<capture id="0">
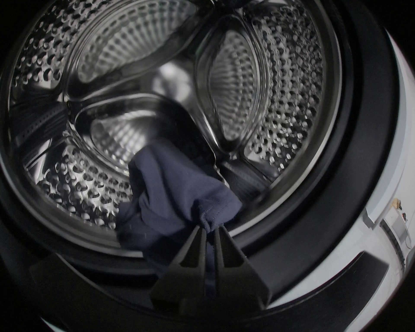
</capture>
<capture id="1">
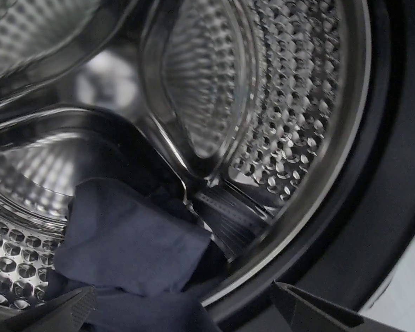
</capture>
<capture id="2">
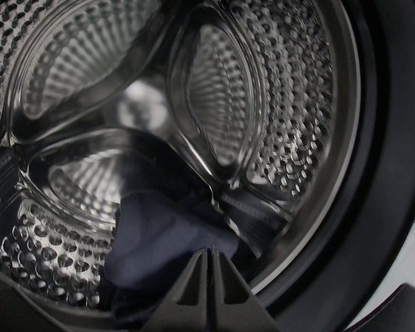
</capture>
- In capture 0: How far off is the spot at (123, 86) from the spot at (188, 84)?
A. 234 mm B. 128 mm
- B
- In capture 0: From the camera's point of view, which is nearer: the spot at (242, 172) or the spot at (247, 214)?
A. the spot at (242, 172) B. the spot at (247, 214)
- B
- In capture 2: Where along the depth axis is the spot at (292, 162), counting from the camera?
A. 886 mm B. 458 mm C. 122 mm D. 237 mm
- D
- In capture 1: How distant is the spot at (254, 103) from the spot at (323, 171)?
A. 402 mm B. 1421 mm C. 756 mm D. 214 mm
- D
